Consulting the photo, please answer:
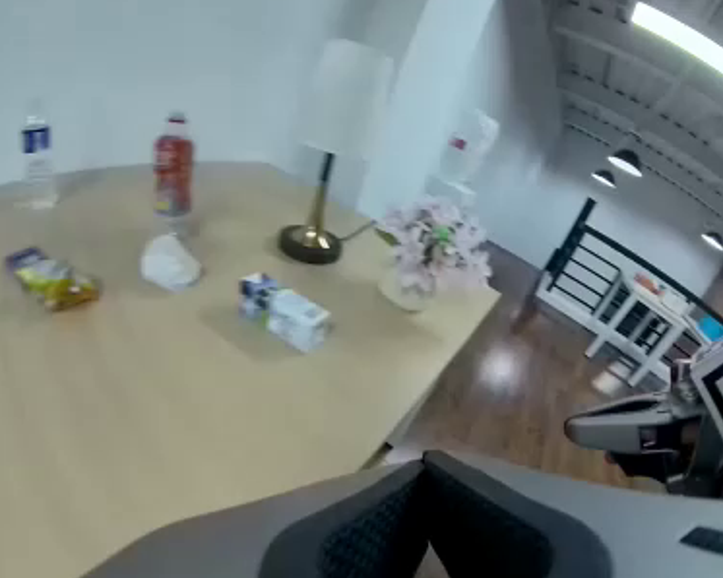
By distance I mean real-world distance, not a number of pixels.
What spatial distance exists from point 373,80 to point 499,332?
84.96 inches

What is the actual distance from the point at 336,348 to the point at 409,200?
1271 mm

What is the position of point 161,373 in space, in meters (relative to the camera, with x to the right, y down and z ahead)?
(-0.212, 0.084, 0.281)

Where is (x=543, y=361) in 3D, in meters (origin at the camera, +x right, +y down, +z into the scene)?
(1.393, 0.563, 1.924)

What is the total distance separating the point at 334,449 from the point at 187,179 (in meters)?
0.475

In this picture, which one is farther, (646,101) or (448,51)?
(646,101)

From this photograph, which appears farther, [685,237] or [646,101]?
[685,237]

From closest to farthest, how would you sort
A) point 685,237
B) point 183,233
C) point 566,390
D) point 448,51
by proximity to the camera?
1. point 183,233
2. point 448,51
3. point 566,390
4. point 685,237

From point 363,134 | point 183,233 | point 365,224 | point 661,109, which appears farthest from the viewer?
point 661,109

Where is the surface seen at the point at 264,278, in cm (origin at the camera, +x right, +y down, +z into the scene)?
(-13.1, -1.5, 39.7)

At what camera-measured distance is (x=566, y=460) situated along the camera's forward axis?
1145 millimetres

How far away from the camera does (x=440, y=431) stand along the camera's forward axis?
48.11 inches

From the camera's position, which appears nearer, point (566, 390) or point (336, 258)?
point (336, 258)

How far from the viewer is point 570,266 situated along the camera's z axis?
3.254 m

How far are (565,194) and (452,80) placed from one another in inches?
166.40

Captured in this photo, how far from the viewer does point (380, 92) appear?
0.419 m

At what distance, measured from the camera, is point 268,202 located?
31.21 inches

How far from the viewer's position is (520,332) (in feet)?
7.352

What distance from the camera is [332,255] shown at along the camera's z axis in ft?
1.905

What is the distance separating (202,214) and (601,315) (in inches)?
148.73

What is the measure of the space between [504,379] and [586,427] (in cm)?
169.4

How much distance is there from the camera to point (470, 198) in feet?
5.539

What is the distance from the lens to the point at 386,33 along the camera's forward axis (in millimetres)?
1044
